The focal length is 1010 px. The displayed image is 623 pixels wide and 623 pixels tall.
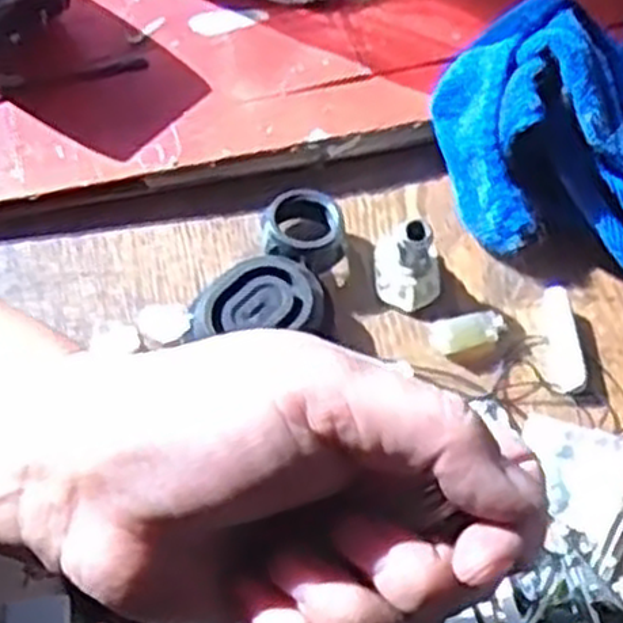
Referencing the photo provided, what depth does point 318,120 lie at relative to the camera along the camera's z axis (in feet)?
1.183

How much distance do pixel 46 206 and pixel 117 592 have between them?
6.68 inches

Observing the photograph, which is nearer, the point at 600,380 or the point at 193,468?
the point at 193,468

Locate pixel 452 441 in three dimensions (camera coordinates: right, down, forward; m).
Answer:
(0.029, 0.027, 0.209)

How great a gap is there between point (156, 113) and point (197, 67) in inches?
1.22

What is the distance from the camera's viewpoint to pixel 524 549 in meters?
0.216

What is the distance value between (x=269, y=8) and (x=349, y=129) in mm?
59

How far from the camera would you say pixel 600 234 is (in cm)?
33.5

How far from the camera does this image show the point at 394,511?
0.228 meters

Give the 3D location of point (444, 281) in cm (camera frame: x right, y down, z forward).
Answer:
(4.6, -1.0, 35.1)

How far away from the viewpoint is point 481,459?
21.2cm

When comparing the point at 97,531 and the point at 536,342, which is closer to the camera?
the point at 97,531

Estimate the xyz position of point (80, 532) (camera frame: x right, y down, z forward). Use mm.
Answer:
(-51, 49, 218)

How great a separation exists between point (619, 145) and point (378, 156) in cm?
8.4

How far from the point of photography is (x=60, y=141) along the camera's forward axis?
351 mm

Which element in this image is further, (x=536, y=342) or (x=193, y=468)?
(x=536, y=342)

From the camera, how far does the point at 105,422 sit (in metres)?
0.217

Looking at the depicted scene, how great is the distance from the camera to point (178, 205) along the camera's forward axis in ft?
1.169

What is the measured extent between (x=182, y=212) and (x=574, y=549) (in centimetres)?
17.3

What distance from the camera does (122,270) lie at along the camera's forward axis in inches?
13.67
